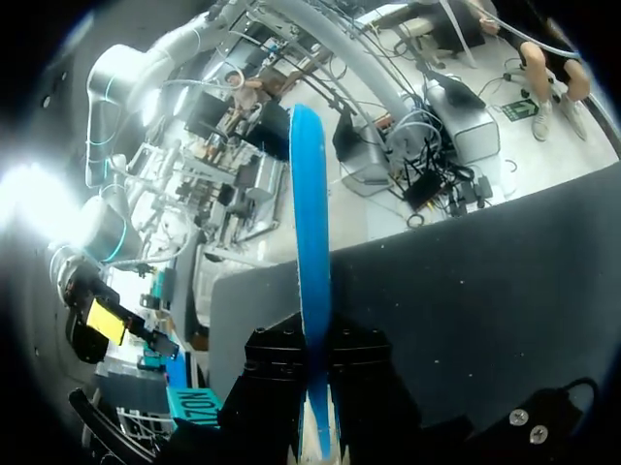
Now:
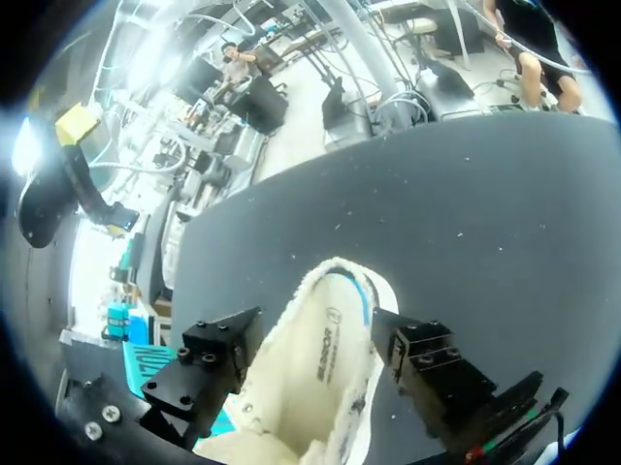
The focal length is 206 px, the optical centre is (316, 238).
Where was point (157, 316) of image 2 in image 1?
[194, 351]
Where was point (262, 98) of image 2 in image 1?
[275, 125]
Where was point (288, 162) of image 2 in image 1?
hidden
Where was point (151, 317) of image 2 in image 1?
[188, 352]
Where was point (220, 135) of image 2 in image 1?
[239, 167]
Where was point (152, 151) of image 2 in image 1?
[174, 186]
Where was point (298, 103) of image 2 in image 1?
hidden
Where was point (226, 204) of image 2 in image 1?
[248, 278]
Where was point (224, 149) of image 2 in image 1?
[245, 182]
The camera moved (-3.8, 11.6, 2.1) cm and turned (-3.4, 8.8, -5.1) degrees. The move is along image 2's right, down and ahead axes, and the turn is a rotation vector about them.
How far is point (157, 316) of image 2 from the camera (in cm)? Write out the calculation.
Same point in image 1: (194, 351)
Lens distortion: too large to triangulate
Estimated depth ≈ 86.3 cm
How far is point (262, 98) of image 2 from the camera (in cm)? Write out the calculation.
Same point in image 1: (275, 125)
Lens distortion: too large to triangulate
Estimated depth ≈ 163.0 cm
